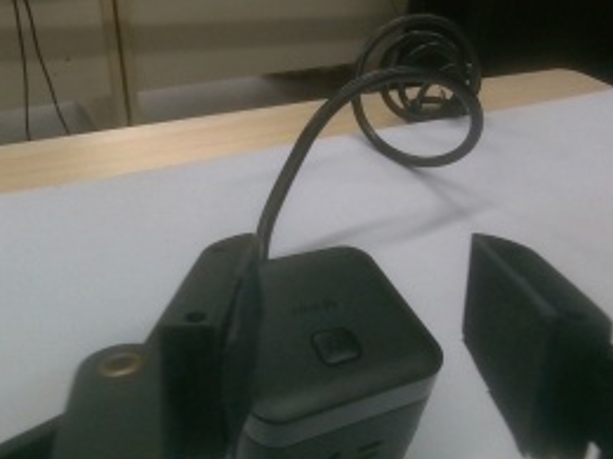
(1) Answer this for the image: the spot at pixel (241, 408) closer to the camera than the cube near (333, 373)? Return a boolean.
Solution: True
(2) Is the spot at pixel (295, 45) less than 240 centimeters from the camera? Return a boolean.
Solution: True
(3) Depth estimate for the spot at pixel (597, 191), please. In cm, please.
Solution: 34.3 centimeters.
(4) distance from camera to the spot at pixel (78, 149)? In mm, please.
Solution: 364 millimeters.
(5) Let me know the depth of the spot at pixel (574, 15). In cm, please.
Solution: 102.7 centimeters.
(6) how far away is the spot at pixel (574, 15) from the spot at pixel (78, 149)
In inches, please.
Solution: 40.7 inches.
